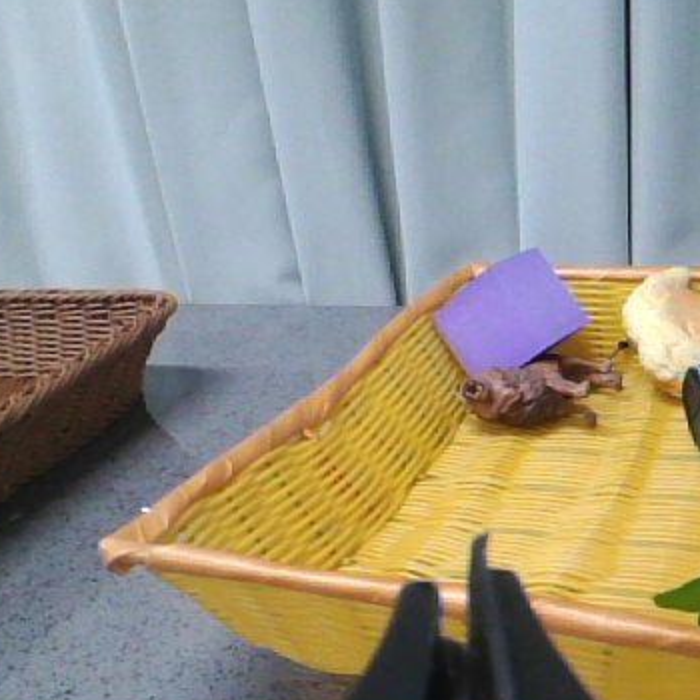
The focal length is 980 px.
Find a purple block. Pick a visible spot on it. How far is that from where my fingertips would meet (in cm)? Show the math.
Where the fingertips would meet: pixel (468, 653), depth ≈ 11.7 cm
Purple block: pixel (519, 307), depth ≈ 58.8 cm
Ahead = object depth - fingertip depth = 58.8 - 11.7 = 47.1 cm
Right of the fingertips ≈ 4.2 cm
Down from the fingertips ≈ -7.7 cm
Straight-line distance = √(ahead² + right² + down²) = √(47.1² + 4.2² + (-7.7)²) = 47.9 cm
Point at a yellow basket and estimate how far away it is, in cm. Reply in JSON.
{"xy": [363, 495], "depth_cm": 48.8}
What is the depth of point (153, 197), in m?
0.852
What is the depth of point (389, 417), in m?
0.542
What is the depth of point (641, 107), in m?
0.707
